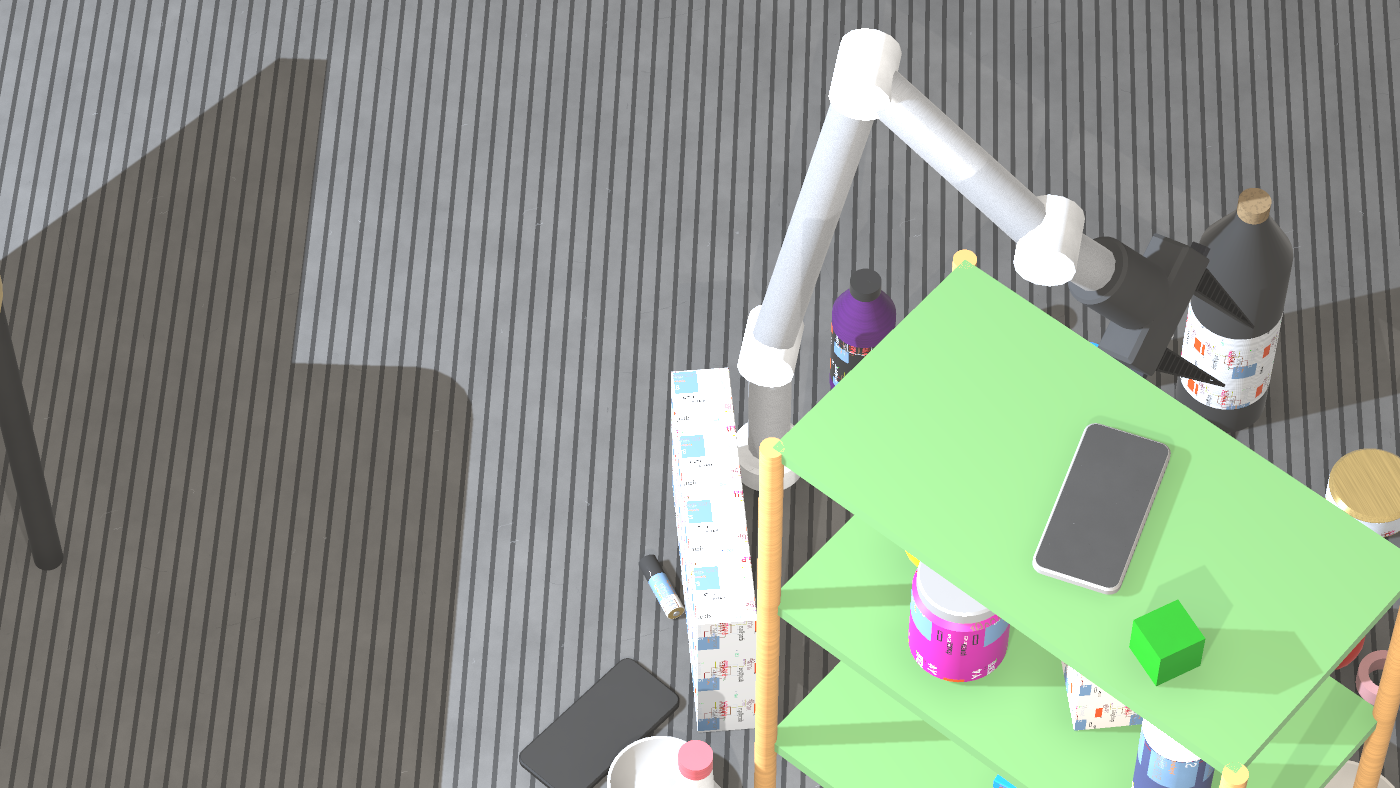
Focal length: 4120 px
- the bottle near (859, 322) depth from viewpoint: 3.91 m
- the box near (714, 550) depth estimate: 3.69 m
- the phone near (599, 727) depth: 3.79 m
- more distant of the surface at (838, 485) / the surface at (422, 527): the surface at (422, 527)
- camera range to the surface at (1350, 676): 3.83 m
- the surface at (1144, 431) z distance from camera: 3.17 m
